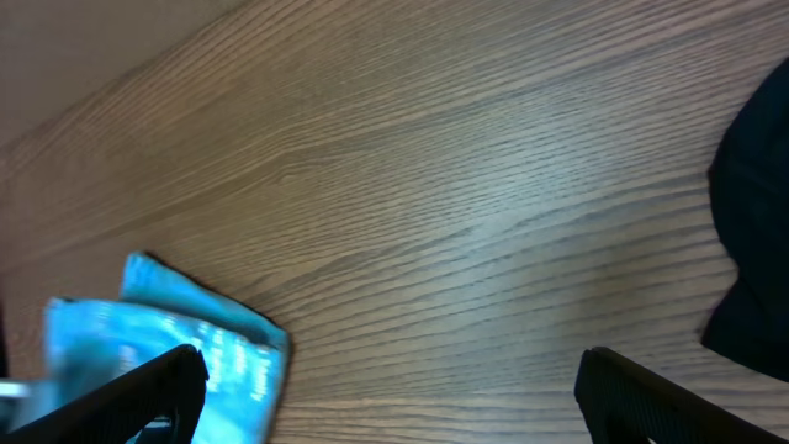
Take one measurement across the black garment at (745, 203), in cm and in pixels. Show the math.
Physical size ≈ 14.9 cm
Opposite edges: (745, 106), (745, 364)
Size in the image = 364 - 106 = 258 px
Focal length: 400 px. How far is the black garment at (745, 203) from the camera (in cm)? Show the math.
Depth = focal length · physical size / size in the image = 400 · 14.9 / 258 = 23.1 cm
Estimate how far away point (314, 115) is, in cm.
35.0
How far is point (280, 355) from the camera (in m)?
0.360
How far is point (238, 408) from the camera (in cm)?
37.6
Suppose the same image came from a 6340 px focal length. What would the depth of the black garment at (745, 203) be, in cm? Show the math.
Depth = focal length · physical size / size in the image = 6340 · 14.9 / 258 = 366.1 cm
